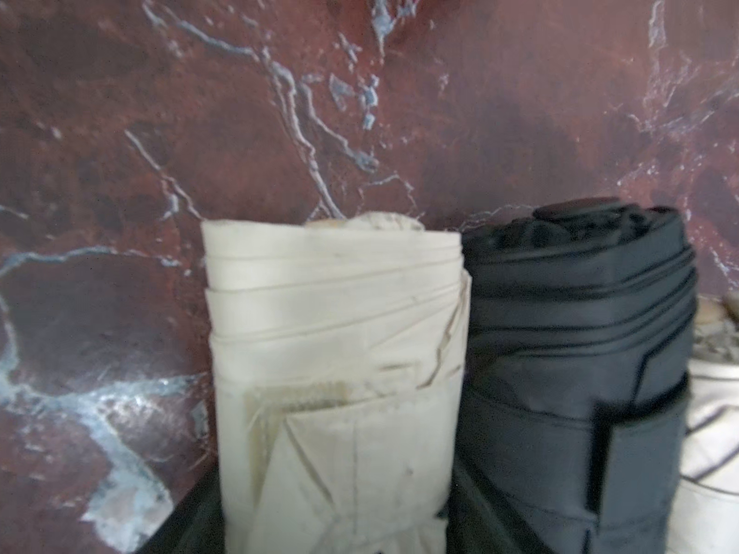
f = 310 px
Input: how far the spot at (450,479) from the black umbrella at (569,335)
Answer in cm.
Output: 4.3
Input: how far the spot at (125,277) from the spot at (144,243)
Answer in cm.
Output: 1.0
Input: how far the spot at (260,109) from the spot at (133,43)
Answer in cm.
Output: 3.3
Input: how far the spot at (55,334) from the spot at (314,127)
Answer in cm.
Output: 8.8
Input: Compute the depth of the black umbrella at (569,335) in camera coordinates. Answer in cm.
Output: 7.7
